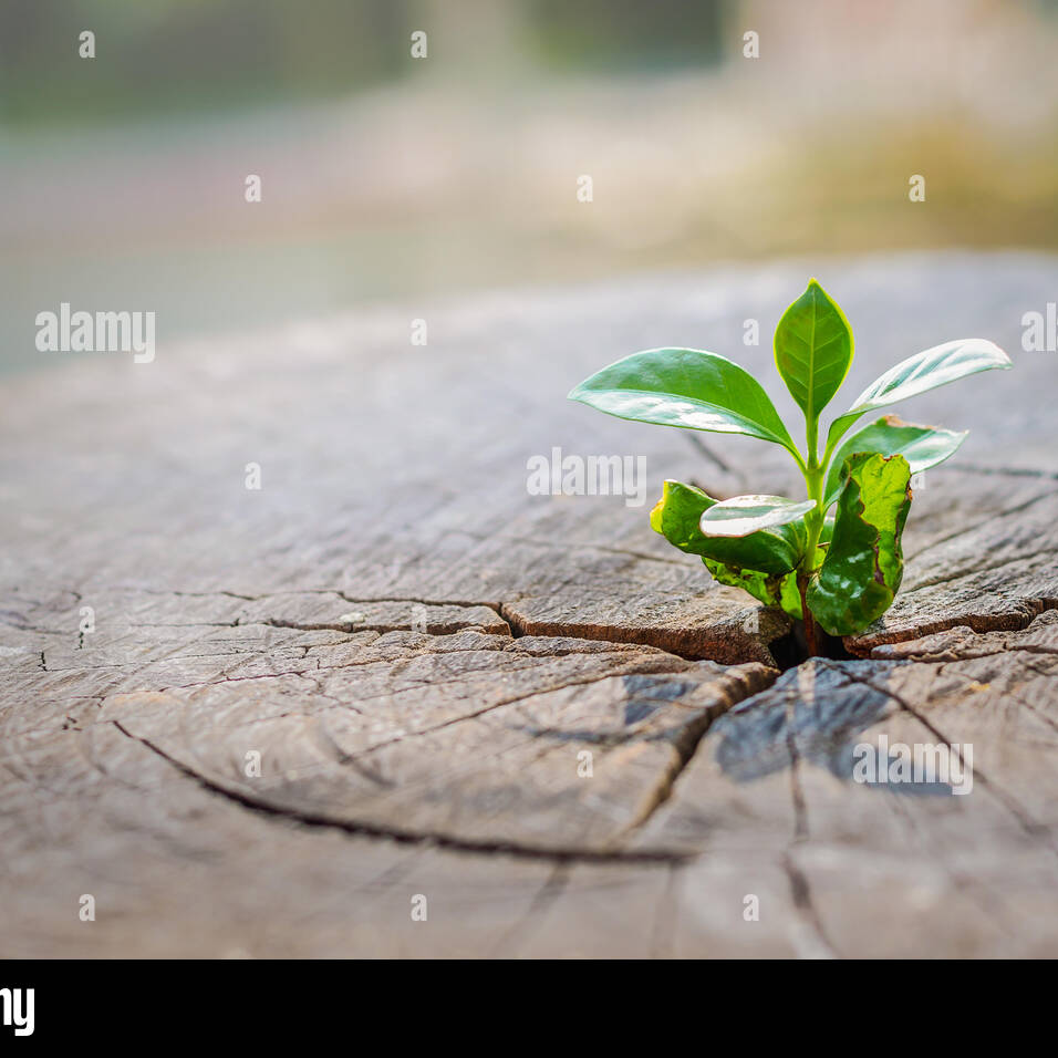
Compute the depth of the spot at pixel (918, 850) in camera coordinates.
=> 30.7 centimetres
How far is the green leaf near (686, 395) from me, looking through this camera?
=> 37.0 centimetres
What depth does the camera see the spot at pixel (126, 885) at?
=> 31.1 centimetres
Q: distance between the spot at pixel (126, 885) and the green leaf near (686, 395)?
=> 16.2 centimetres
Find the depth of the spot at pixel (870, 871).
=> 30.3 centimetres
